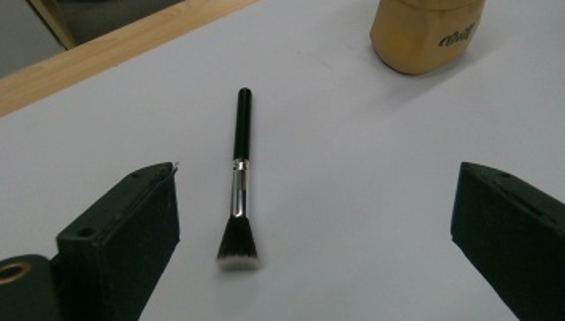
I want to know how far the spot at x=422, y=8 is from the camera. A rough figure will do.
~10 inches

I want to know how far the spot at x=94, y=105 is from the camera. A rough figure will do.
~12 inches

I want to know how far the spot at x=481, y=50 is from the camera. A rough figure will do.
~12 inches

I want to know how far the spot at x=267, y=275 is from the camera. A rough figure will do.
~8 inches

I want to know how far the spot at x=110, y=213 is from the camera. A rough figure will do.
~3 inches

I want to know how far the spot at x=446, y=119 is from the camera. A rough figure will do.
~10 inches

